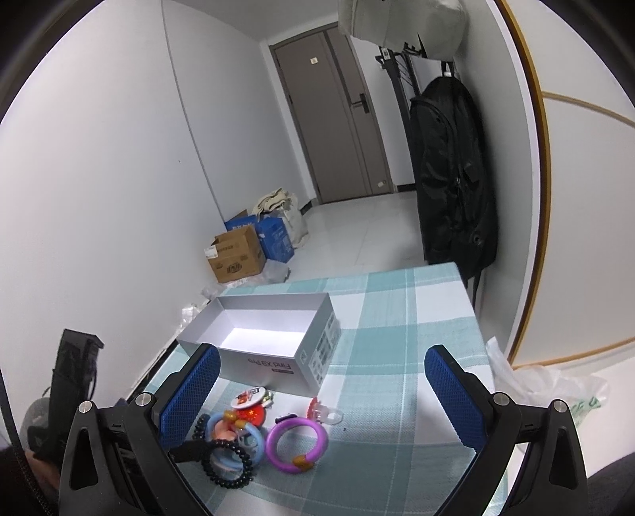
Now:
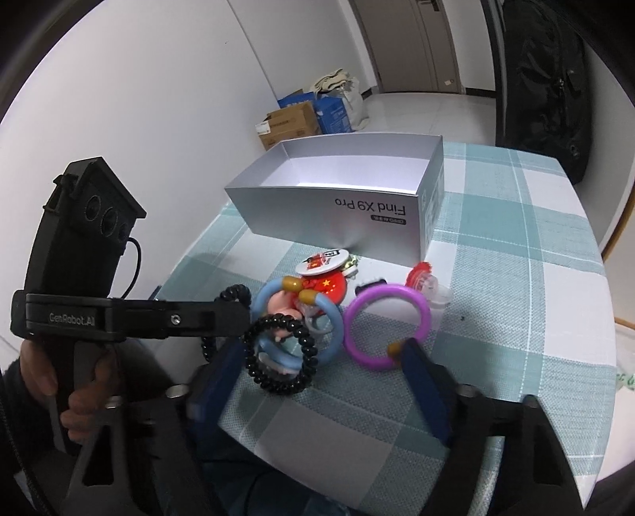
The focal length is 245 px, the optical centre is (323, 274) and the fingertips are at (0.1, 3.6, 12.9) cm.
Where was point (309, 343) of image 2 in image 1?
[246, 457]
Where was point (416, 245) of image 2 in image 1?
[306, 384]
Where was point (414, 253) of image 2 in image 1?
[307, 388]
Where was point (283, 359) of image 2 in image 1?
[227, 461]
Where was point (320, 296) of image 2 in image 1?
[248, 424]
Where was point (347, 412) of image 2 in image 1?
[270, 494]
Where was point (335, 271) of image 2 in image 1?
[256, 404]
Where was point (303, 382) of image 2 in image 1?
[244, 481]
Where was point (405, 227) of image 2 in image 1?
[294, 375]
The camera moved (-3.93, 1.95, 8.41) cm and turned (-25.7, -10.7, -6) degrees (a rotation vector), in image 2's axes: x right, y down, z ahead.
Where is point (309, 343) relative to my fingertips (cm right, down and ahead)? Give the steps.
Match in image 1: (246, 457)
Lens distortion: too large to triangulate
Depth by eye ~ 12.8 cm
Right of the camera = (x - centre x) * depth / focal length = (309 - 323) * 12.8 / 245 = -0.7 cm
Down from the camera = (y - centre y) * depth / focal length = (343 - 274) * 12.8 / 245 = 3.6 cm
Offset = (right, down, depth) - fingertips = (-0.7, 3.6, 12.8) - (0.1, 3.6, 12.9) = (-0.8, 0.0, -0.1) cm
Between the fingers? yes
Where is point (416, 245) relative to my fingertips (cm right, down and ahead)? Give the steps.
Match in image 1: (306, 384)
Lens distortion: too large to triangulate
Depth by eye ~ 14.8 cm
Right of the camera ~ 6.0 cm
Down from the camera ~ -1.9 cm
Offset = (right, down, depth) - fingertips = (6.0, -1.9, 14.8) - (0.1, 3.6, 12.9) = (5.9, -5.5, 1.9) cm
Between the fingers? no
